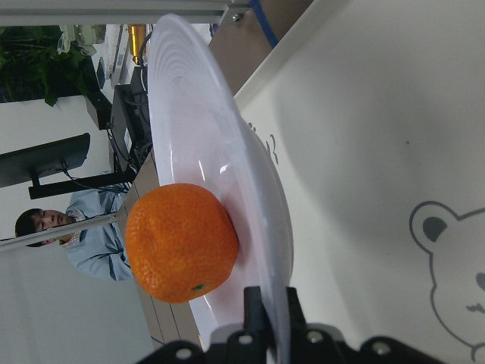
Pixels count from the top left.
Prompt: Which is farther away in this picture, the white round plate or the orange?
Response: It's the white round plate.

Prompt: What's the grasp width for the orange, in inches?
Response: Close to 2.2 inches.

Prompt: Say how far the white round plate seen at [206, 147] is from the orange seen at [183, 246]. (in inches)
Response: It's about 3.0 inches.

